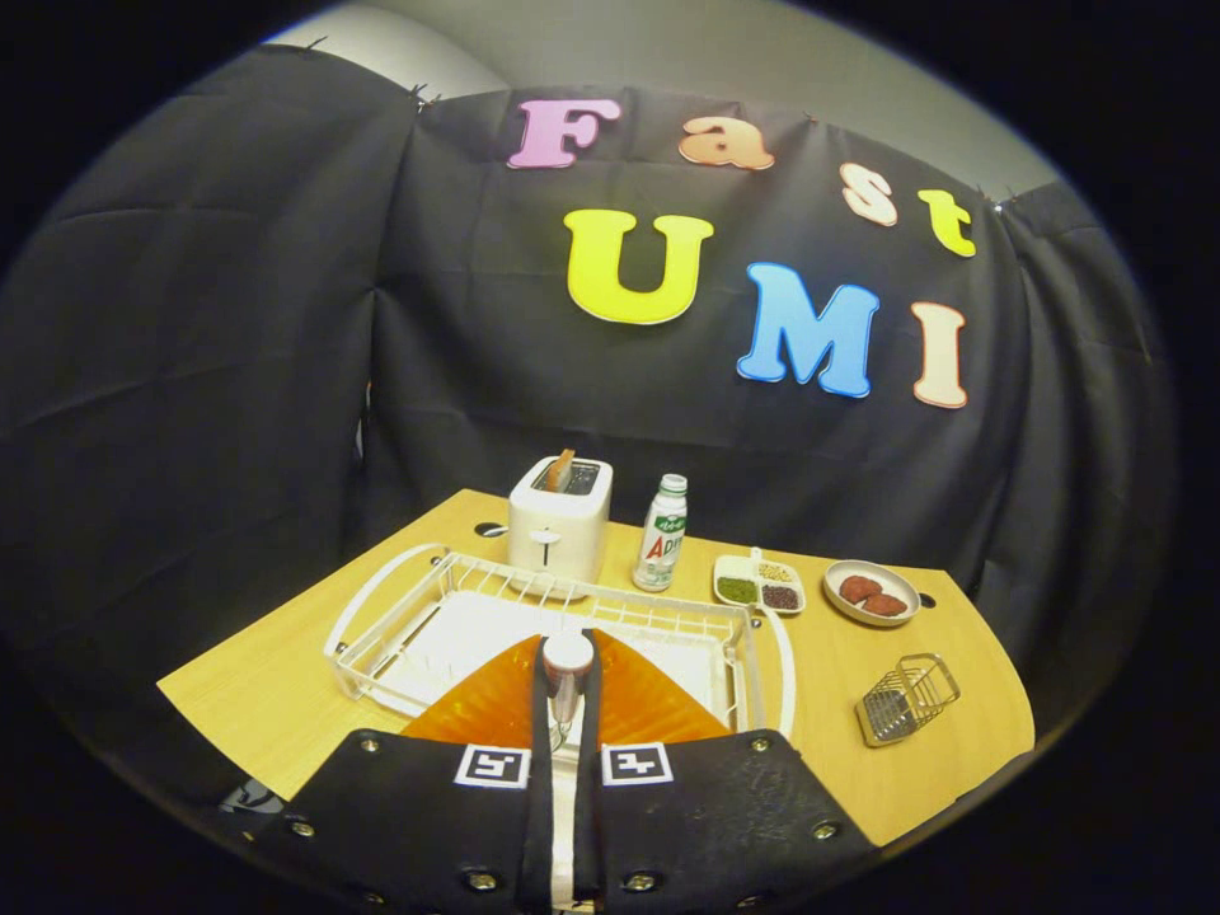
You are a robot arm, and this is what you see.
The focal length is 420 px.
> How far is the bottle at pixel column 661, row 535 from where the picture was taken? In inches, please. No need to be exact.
about 21 inches
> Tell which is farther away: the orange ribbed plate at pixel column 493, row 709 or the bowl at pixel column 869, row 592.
the bowl
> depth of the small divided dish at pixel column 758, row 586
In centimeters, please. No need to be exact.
about 58 centimeters
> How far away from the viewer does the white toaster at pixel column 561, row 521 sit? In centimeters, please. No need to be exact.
about 49 centimeters
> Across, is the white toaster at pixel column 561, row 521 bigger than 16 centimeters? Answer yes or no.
no
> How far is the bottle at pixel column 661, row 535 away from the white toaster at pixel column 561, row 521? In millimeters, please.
about 143 millimeters
